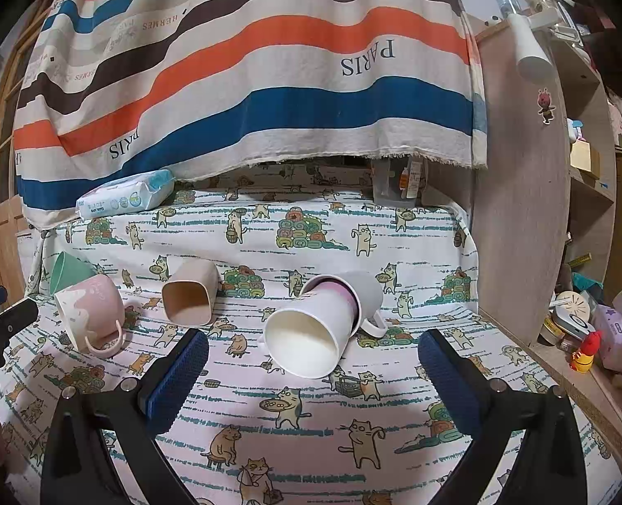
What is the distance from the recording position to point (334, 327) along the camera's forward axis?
21.6 cm

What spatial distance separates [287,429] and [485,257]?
0.391 meters

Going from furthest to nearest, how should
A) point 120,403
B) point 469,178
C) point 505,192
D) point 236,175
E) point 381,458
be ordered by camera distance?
point 236,175
point 469,178
point 505,192
point 381,458
point 120,403

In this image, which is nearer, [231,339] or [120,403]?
[120,403]

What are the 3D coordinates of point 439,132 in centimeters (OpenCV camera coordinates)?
(18.1, -17.2, 29.8)

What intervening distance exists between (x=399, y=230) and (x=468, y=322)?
18.9cm

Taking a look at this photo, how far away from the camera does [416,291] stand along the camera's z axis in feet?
1.367

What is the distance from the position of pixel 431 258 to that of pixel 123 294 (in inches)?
22.33

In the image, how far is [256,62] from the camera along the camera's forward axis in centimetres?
29.5

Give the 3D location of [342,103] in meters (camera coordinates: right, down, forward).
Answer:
(0.051, -0.245, 0.362)

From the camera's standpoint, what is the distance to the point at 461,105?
0.293 meters

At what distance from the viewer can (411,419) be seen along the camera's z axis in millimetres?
176

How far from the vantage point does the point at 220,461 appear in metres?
0.131

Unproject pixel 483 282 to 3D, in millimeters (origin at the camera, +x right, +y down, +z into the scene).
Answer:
(295, 51, 359)

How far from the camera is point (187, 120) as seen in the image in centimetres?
37.2

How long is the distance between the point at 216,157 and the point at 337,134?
0.690 ft

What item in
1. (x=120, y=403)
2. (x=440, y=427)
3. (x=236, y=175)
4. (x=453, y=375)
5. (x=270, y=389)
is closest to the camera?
(x=120, y=403)

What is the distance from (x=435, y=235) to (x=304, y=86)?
1.066 ft

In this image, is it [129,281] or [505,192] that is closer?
[505,192]

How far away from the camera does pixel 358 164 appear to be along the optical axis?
52.7 cm

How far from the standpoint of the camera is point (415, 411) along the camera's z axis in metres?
0.184

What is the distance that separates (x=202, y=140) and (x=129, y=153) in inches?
8.18

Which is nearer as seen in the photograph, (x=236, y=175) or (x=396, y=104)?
(x=396, y=104)
